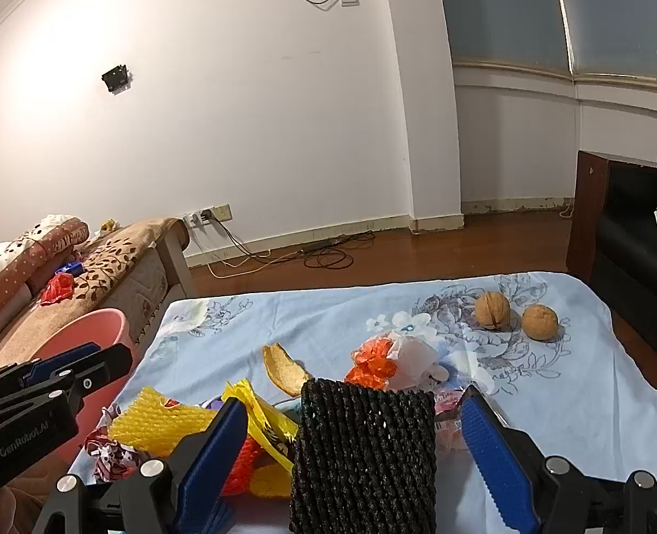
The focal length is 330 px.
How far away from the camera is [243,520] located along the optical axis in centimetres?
16.5

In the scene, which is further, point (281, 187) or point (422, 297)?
point (281, 187)

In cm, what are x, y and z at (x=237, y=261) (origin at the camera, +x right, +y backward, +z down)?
(-51.4, -184.3, -3.9)

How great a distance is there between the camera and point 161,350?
0.344 m

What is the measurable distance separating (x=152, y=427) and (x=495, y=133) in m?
2.098

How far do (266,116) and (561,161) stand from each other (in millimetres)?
1863

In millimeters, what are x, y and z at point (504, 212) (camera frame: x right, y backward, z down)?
(1118, -1915, -385)

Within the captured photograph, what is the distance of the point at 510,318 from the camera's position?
0.291m

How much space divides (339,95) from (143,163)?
1135 mm

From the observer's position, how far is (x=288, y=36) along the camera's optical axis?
4.572 feet

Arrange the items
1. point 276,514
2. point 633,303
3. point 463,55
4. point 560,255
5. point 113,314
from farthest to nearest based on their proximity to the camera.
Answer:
point 463,55, point 560,255, point 633,303, point 113,314, point 276,514

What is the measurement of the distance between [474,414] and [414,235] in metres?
1.734

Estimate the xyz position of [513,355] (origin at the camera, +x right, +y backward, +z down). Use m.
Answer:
(0.163, -0.251, 0.075)

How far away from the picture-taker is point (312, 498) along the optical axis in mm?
145

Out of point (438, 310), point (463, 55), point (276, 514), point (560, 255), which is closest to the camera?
point (276, 514)

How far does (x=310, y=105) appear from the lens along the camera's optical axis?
1.571 metres

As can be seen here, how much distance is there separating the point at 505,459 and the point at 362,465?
0.365 ft

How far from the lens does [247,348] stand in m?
0.333

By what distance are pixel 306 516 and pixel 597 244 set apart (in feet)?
4.214

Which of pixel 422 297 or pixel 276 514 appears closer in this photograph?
pixel 276 514

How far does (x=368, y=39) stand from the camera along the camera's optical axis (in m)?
1.409

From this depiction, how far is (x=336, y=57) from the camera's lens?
1455 mm
